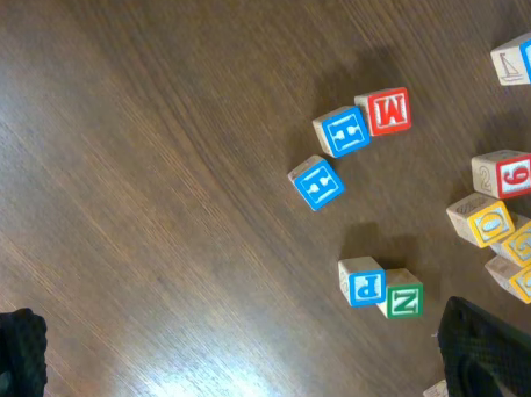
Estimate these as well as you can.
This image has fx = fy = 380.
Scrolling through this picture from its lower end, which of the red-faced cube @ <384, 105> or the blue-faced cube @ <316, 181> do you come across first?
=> the blue-faced cube
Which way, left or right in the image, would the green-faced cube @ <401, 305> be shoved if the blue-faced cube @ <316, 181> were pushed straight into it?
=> right
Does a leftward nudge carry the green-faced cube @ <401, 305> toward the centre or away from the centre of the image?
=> toward the centre
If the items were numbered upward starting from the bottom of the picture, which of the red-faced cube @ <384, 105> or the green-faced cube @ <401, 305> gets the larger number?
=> the red-faced cube
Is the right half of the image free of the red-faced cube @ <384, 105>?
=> no
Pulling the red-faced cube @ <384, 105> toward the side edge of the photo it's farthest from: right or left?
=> left
